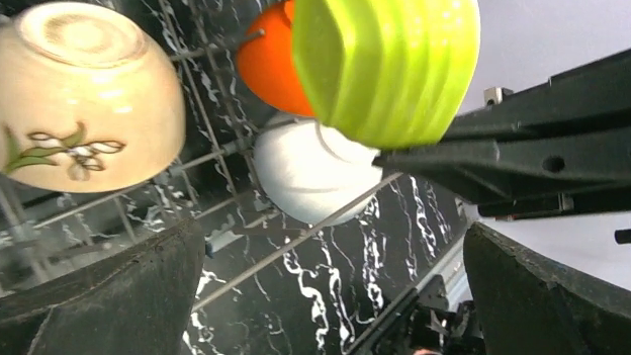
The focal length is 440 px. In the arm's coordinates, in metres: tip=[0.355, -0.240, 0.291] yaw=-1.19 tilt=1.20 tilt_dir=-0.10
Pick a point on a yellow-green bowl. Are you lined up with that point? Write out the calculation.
Yellow-green bowl: pixel (386, 19)
Where the gripper would land, going straight down: (59, 219)
Gap right in the image ≈ 0.020 m
Gap up in the image ≈ 0.076 m
Image right, in the arm's axes = (cos(yaw), sin(yaw)) = (cos(-1.19), sin(-1.19)) = (0.372, -0.928)
Image up, in the arm's axes = (-sin(yaw), cos(yaw)) = (0.928, 0.372)
Move = gap right * image right + gap up * image up = 0.020 * (0.372, -0.928) + 0.076 * (0.928, 0.372) = (0.078, 0.010) m
Target = tip + move = (0.355, -0.240) + (0.078, 0.010) = (0.433, -0.230) m
Distance to move = sqrt(0.078^2 + 0.010^2) = 0.079 m
Lined up (within 0.02 m)? 0.079 >= 0.02, so no
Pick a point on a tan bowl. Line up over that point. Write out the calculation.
Tan bowl: pixel (74, 123)
Where the gripper would land, going straight down: (59, 219)
Gap right in the image ≈ -0.038 m, after correcting for the viewing angle (in raw pixels, the point is right of the landing spot)
Gap up in the image ≈ 0.048 m
Image right, in the arm's axes = (cos(yaw), sin(yaw)) = (cos(-1.19), sin(-1.19)) = (0.372, -0.928)
Image up, in the arm's axes = (-sin(yaw), cos(yaw)) = (0.928, 0.372)
Move = gap right * image right + gap up * image up = -0.038 * (0.372, -0.928) + 0.048 * (0.928, 0.372) = (0.030, 0.053) m
Target = tip + move = (0.355, -0.240) + (0.030, 0.053) = (0.385, -0.187) m
Distance to move = sqrt(0.030^2 + 0.053^2) = 0.061 m
Lined up already (within 0.02 m)? 0.061 >= 0.02, so no
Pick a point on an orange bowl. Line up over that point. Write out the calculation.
Orange bowl: pixel (265, 58)
Where the gripper would land, going straight down: (59, 219)
Gap right in the image ≈ 0.098 m
Gap up in the image ≈ 0.123 m
Image right, in the arm's axes = (cos(yaw), sin(yaw)) = (cos(-1.19), sin(-1.19)) = (0.372, -0.928)
Image up, in the arm's axes = (-sin(yaw), cos(yaw)) = (0.928, 0.372)
Move = gap right * image right + gap up * image up = 0.098 * (0.372, -0.928) + 0.123 * (0.928, 0.372) = (0.151, -0.045) m
Target = tip + move = (0.355, -0.240) + (0.151, -0.045) = (0.506, -0.285) m
Distance to move = sqrt(0.151^2 + (-0.045)^2) = 0.158 m
Lined up already (within 0.02 m)? 0.158 >= 0.02, so no
